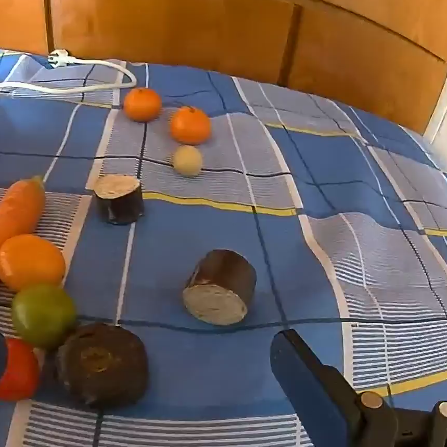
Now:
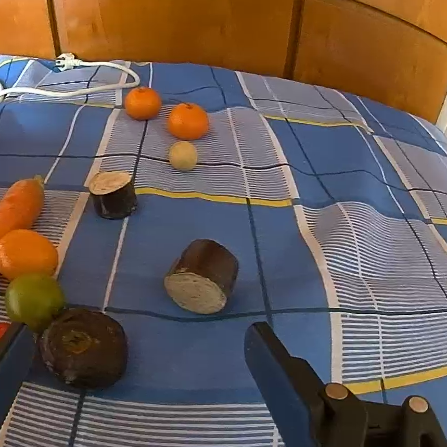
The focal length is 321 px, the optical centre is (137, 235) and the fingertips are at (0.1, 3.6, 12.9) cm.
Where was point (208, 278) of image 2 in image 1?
[230, 290]
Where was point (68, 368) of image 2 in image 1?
[88, 387]
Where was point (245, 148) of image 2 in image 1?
[247, 155]
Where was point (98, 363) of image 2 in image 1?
[120, 381]
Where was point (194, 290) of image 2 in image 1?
[215, 302]
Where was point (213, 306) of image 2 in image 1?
[232, 318]
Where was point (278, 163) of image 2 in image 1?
[281, 172]
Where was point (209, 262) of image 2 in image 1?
[229, 273]
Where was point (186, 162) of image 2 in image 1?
[191, 167]
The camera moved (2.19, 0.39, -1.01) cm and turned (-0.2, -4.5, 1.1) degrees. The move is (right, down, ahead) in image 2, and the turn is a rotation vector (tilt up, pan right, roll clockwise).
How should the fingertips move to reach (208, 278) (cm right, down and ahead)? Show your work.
Same point in image 1: (230, 290)
Lens distortion: small
Without the rotation = (230, 290) rotated by (0.2, 4.5, -1.1) degrees = (259, 288)
Disparity in x = 259 − 208 = 51 px
Pixels from centre = 259 − 137 = 122 px
Depth = (focal length × move right − pixels from centre × move ahead) / disparity = (321 × 2.19 − 122 × (-1.01)) / 51 = (702.99 − (-123.22)) / 51 = 826.21 / 51 = 16.2 cm
Right of the camera = (x − centre x) × depth / focal length = (208 − 137) × 16.2 / 321 = 3.6 cm
Down from the camera = (y − centre y) × depth / focal length = (278 − 235) × 16.2 / 321 = 2.2 cm
From the fingertips = (right, down, depth) − fingertips = (3.6, 2.2, 16.2) − (0.1, 3.6, 12.9) = (3.5, -1.4, 3.3) cm
If I closed now, would that point be between the fingertips? no
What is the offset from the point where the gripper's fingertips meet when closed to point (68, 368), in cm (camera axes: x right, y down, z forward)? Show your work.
Same point in image 1: (88, 387)
Lens distortion: large, but it mostly cancels out here
Without the rotation = (88, 387) rotated by (0.2, 4.5, -1.1) degrees = (116, 385)
Disparity in x = 116 − 68 = 48 px
Pixels from centre = 116 − 137 = -21 px
Depth = (focal length × move right − pixels from centre × move ahead) / disparity = (321 × 2.19 − (-21) × (-1.01)) / 48 = (702.99 − 21.21) / 48 = 681.78 / 48 = 14.2 cm
Right of the camera ≈ -3.3 cm
Down from the camera ≈ 6.3 cm
From the fingertips = (right, down, depth) − fingertips = (-3.3, 6.3, 14.2) − (0.1, 3.6, 12.9) = (-3.4, 2.7, 1.3) cm
If I closed now, would that point be between the fingertips? no
